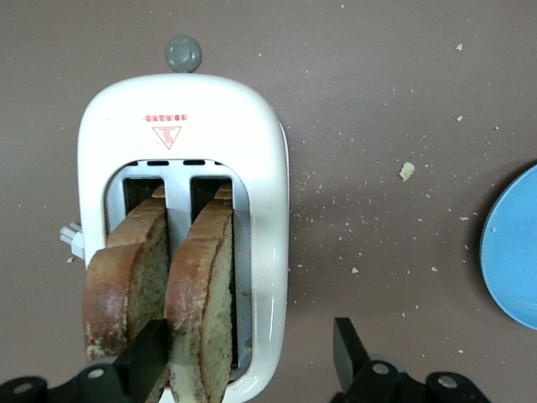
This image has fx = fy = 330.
> Which way does the blue plate @ (509, 231) travel if it's shoved inward, toward the photo's middle, right or left?
left
> To retreat from the blue plate @ (509, 231), should a gripper at the image's centre head left or right in the picture?
left
